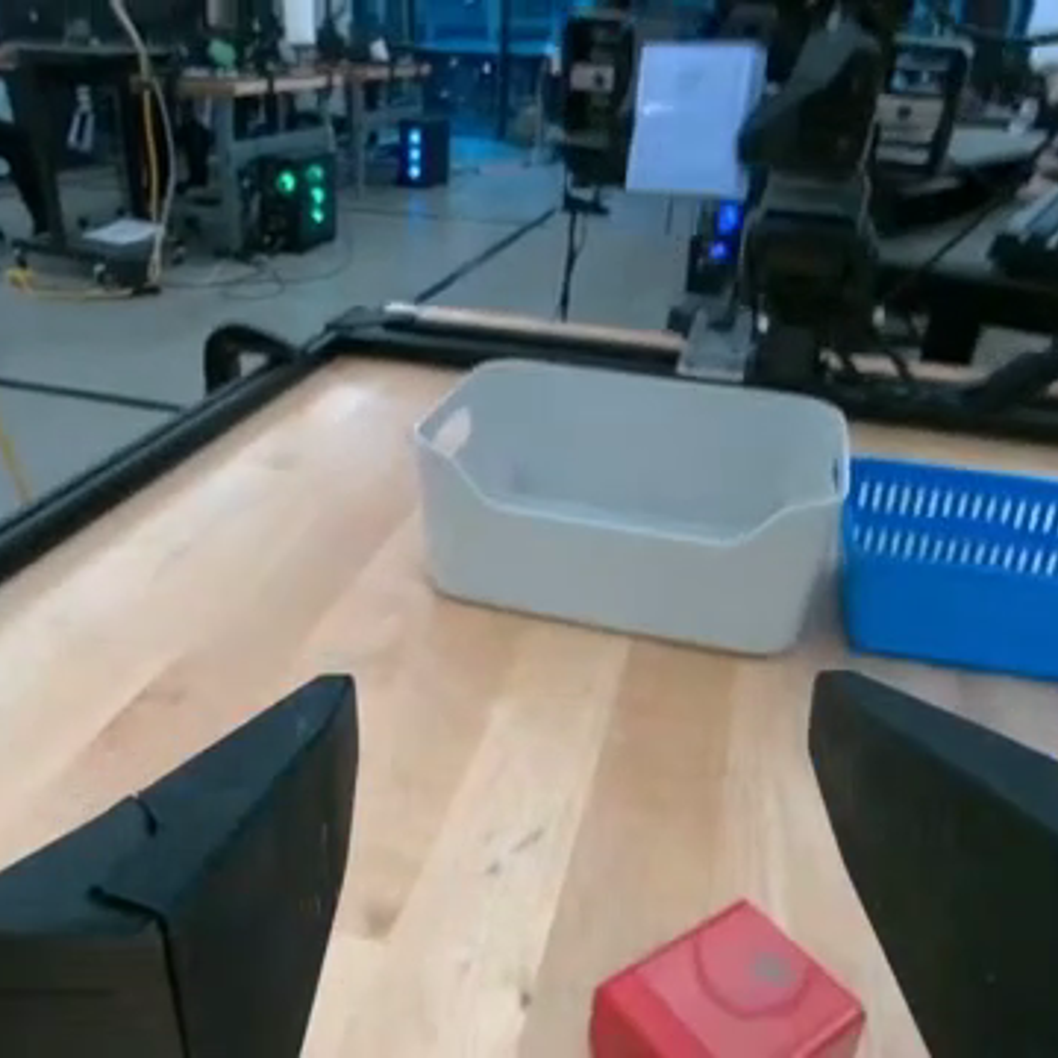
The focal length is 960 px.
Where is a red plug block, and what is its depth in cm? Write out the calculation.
Pixel: (730, 997)
Edge pixels: (609, 980), (833, 980)
Size in pixels = 833 − 609 = 224 px
Physical size ≈ 5.9 cm
Distance = focal length × physical size / size in pixels = 960 × 5.9 / 224 = 25.3 cm
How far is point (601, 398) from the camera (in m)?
0.53
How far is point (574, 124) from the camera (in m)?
0.48
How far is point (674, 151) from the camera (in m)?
0.36
